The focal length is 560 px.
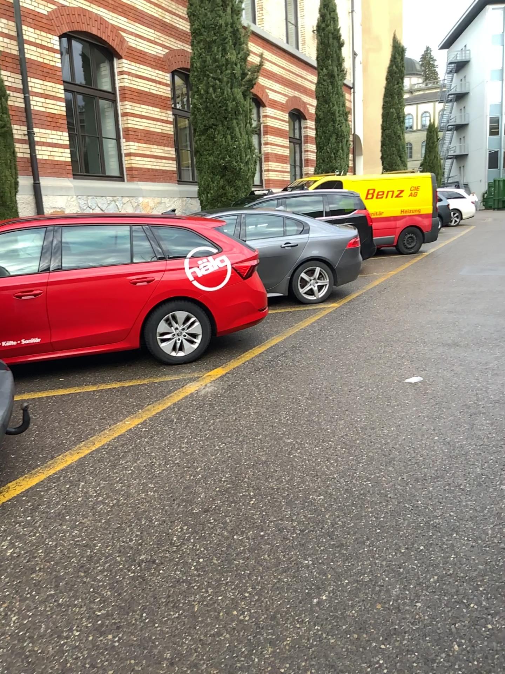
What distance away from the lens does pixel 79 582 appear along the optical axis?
2.34m

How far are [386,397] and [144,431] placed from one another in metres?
1.82

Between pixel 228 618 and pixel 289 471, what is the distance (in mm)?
1174

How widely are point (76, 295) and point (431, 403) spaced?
3109 mm

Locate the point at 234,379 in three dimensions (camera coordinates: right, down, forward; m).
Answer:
(-0.15, 0.43, 4.85)

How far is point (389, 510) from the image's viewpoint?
2.76 m

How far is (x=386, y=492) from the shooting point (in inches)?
116

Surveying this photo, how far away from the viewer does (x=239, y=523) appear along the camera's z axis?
270 cm

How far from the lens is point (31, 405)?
428 cm

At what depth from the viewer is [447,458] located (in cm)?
327

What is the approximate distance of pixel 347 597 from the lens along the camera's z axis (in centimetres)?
219

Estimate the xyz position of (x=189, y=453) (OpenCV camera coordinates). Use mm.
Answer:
(-388, 771, 3500)

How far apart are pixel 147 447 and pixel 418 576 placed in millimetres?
1893

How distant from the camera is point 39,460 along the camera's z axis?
3.43m

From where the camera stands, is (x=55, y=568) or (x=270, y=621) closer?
(x=270, y=621)

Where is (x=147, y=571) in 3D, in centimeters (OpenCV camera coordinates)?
(-44, 103, 238)

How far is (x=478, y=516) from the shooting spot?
106 inches

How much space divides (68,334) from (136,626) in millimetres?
3304

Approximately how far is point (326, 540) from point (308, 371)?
8.16 ft
